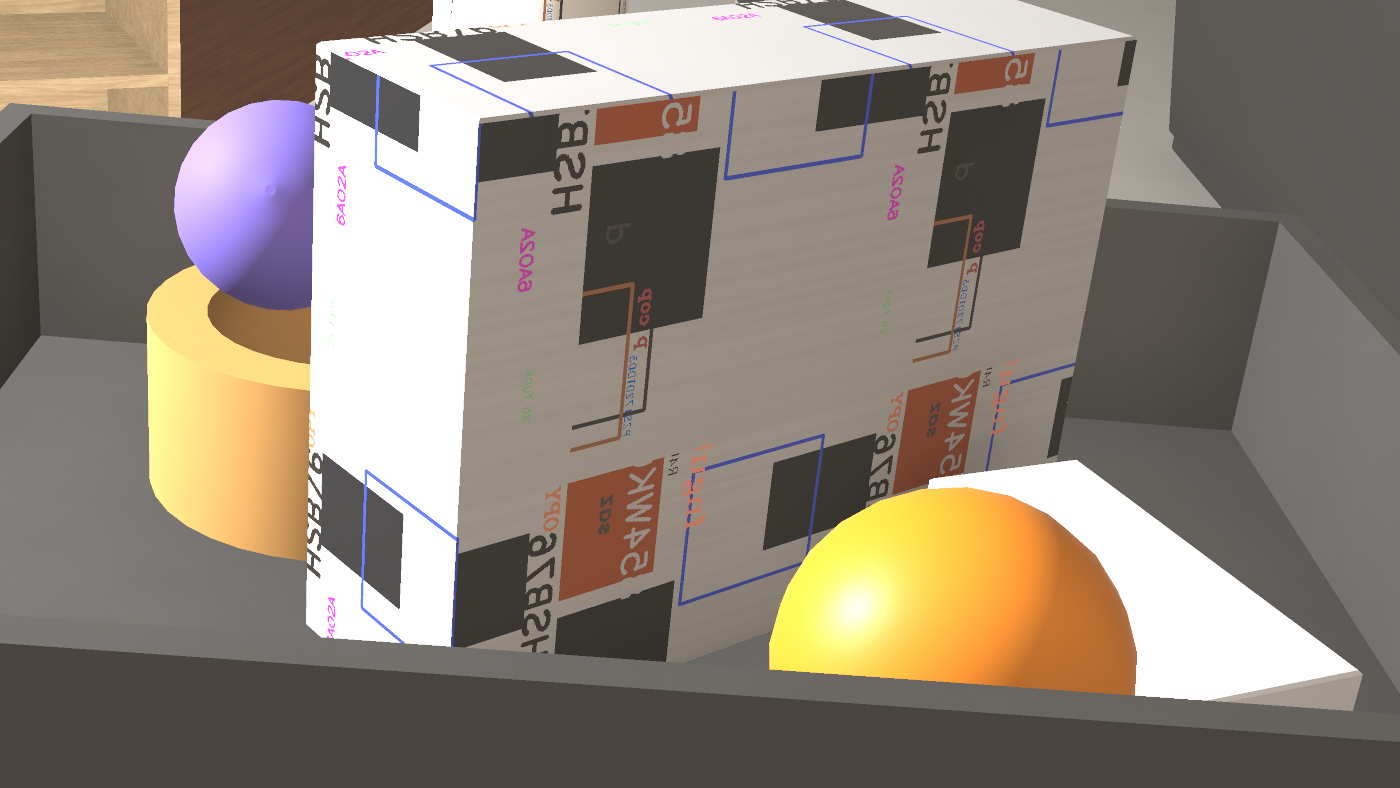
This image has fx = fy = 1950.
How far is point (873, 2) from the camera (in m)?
0.50
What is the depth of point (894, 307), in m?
0.47
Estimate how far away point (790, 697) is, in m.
0.33
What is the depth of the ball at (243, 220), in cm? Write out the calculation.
Actual size: about 5.1 cm
Edge pixels: (242, 301), (245, 106)
Size in pixels = sqrt((245 - 242)^2 + (301 - 106)^2) = 195 px
Depth = focal length * actual size / size in pixels = 1950 * 5.1 / 195 = 51.0 cm
